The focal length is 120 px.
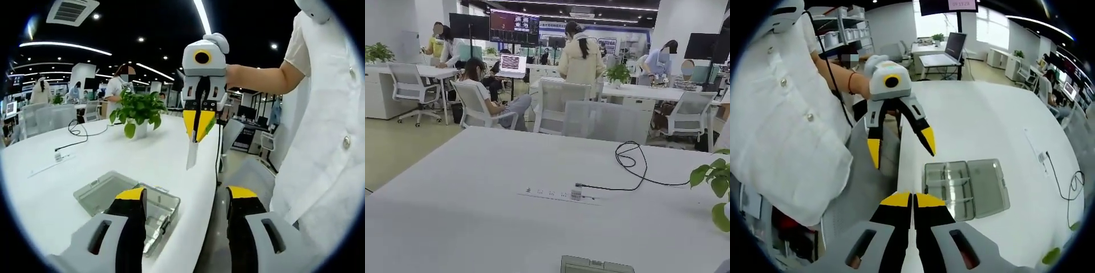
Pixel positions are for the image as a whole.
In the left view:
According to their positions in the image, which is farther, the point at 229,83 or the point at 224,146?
the point at 224,146

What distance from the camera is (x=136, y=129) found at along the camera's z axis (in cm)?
67.8

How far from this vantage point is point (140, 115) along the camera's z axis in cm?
65.2

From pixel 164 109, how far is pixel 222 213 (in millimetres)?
639

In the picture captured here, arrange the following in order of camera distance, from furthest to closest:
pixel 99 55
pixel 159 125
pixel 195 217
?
pixel 99 55, pixel 159 125, pixel 195 217

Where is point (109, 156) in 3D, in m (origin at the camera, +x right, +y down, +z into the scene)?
(-0.338, 0.090, 0.454)

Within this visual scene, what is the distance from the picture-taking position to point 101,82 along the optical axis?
413.4cm

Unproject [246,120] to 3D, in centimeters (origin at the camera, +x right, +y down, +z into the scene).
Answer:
(169.4, -41.5, 299.7)

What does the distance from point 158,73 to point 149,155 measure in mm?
5471

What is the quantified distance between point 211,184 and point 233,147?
9.049 ft

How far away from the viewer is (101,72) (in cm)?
406.4

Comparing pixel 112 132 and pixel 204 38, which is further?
pixel 112 132

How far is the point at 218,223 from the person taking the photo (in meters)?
0.226

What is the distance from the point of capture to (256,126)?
265.2cm

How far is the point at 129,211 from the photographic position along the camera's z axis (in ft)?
0.208

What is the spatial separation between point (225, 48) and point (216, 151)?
0.612 metres

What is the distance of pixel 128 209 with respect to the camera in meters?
0.065
